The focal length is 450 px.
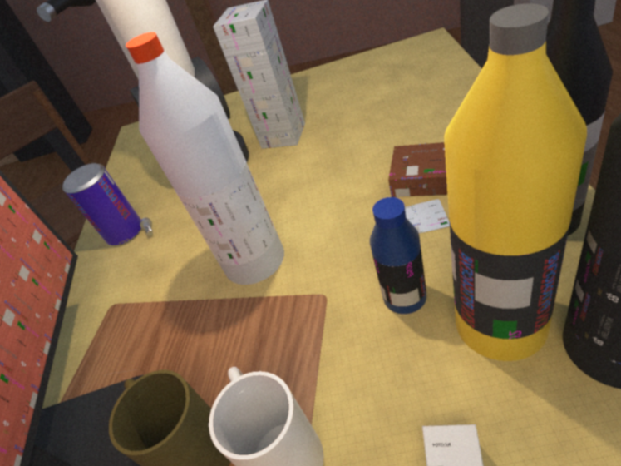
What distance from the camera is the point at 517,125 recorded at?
0.899 feet

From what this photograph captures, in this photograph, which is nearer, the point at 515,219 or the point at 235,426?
the point at 515,219

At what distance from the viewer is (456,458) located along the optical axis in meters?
0.361

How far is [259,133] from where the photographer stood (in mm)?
796

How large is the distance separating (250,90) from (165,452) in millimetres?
553

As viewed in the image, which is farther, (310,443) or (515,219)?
(310,443)

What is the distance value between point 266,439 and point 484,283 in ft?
0.831

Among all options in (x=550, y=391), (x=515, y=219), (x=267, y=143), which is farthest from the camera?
(x=267, y=143)

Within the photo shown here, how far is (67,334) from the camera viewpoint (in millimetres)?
615

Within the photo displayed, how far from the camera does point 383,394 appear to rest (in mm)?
447

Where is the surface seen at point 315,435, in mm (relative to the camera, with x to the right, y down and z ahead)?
(4, 182, 408)

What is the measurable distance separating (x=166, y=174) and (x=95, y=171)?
0.245m

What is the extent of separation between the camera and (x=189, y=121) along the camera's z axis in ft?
1.429

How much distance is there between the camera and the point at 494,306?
38.5 centimetres

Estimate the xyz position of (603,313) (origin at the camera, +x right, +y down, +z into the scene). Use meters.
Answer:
(0.223, 0.061, 0.351)

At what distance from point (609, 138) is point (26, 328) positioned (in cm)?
52.6

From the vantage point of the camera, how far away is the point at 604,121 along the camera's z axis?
198.6 centimetres
